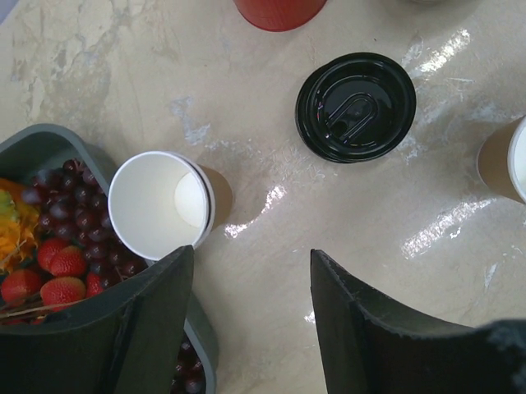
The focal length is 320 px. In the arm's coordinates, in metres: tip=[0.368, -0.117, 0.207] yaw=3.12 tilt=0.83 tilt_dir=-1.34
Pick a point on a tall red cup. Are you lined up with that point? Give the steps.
Tall red cup: at (273, 16)
Where the gripper would land if it went straight down: (306, 214)
Error right in the picture ≈ -0.027 m
Error up in the picture ≈ 0.187 m
Picture right, in the arm's axes = (cos(yaw), sin(yaw)) = (cos(3.12), sin(3.12)) = (-1.000, 0.022)
Picture up, in the arm's axes = (-sin(yaw), cos(yaw)) = (-0.022, -1.000)
Move = error right × picture right + error up × picture up = -0.027 × (-1.000, 0.022) + 0.187 × (-0.022, -1.000) = (0.023, -0.188) m
New position = tip + move = (0.368, -0.117) + (0.023, -0.188) = (0.391, -0.305) m
Length of the move = √(0.023² + (-0.188)²) = 0.189 m
Lined up (within 0.02 m)? 0.189 ≥ 0.02, so no
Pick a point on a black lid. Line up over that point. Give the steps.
Black lid: at (357, 103)
Where the gripper would land if it went straight down: (306, 214)
Error right in the picture ≈ 0.049 m
Error up in the picture ≈ 0.101 m
Picture right, in the arm's axes = (cos(yaw), sin(yaw)) = (cos(3.12), sin(3.12)) = (-1.000, 0.022)
Picture up, in the arm's axes = (-sin(yaw), cos(yaw)) = (-0.022, -1.000)
Move = error right × picture right + error up × picture up = 0.049 × (-1.000, 0.022) + 0.101 × (-0.022, -1.000) = (-0.051, -0.100) m
New position = tip + move = (0.368, -0.117) + (-0.051, -0.100) = (0.317, -0.217) m
Length of the move = √((-0.051)² + (-0.100)²) = 0.112 m
Lined up before the move (within 0.02 m)? 0.112 ≥ 0.02, so no
